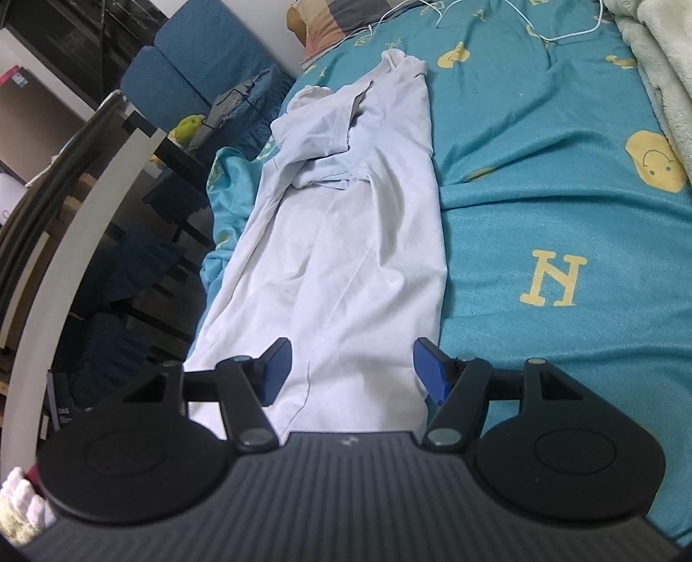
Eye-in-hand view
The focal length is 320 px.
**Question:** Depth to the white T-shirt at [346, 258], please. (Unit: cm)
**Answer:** About 24.8 cm.

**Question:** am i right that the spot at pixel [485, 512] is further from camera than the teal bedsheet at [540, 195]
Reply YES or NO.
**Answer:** NO.

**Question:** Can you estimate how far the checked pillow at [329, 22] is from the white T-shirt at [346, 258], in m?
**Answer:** About 0.937 m.

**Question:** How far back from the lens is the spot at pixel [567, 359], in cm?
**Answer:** About 15.8 cm.

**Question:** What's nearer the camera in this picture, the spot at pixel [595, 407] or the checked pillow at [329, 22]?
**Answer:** The spot at pixel [595, 407].

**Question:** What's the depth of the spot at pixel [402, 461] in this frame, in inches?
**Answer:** About 2.0 in.

